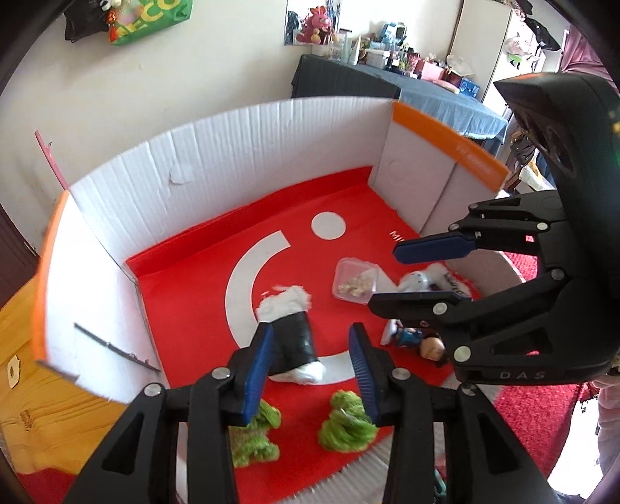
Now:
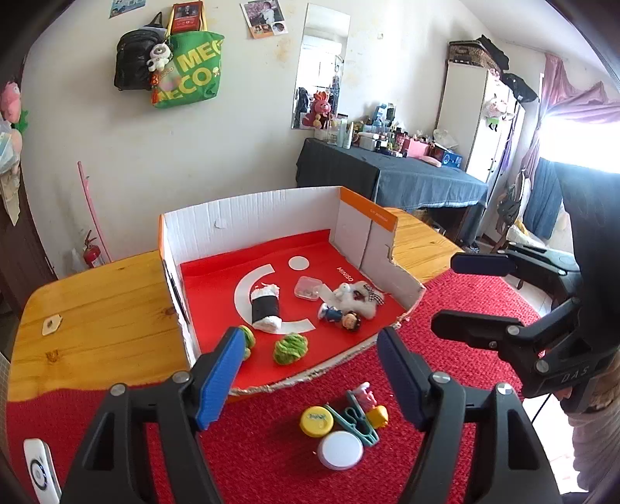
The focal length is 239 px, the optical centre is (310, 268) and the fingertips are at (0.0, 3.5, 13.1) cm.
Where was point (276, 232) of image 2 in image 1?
[288, 175]
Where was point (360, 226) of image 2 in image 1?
[429, 169]
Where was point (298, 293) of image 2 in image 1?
[339, 293]
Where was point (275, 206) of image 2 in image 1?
[285, 129]
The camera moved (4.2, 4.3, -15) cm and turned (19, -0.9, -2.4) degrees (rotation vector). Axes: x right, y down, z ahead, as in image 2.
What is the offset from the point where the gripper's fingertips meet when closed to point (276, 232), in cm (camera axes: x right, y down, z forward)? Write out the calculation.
Match in image 1: (288, 175)
Lens distortion: too large to triangulate
Estimated depth ≈ 37.6 cm
Right of the camera = (x − centre x) × depth / focal length = (276 − 310) × 37.6 / 239 = -5.3 cm
Down from the camera = (y − centre y) × depth / focal length = (232 − 268) × 37.6 / 239 = -5.7 cm
From the fingertips = (right, down, depth) − fingertips = (-5.3, -5.7, 37.6) − (0.0, 3.5, 13.1) = (-5.3, -9.2, 24.5) cm
Between the fingers? no
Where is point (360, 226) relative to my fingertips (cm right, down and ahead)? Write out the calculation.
Match in image 1: (429, 169)
Lens distortion: too large to triangulate
Estimated depth ≈ 36.7 cm
Right of the camera ≈ 7.9 cm
Down from the camera ≈ -6.6 cm
From the fingertips = (right, down, depth) − fingertips = (7.9, -6.6, 36.7) − (0.0, 3.5, 13.1) = (7.9, -10.1, 23.6) cm
Between the fingers? no
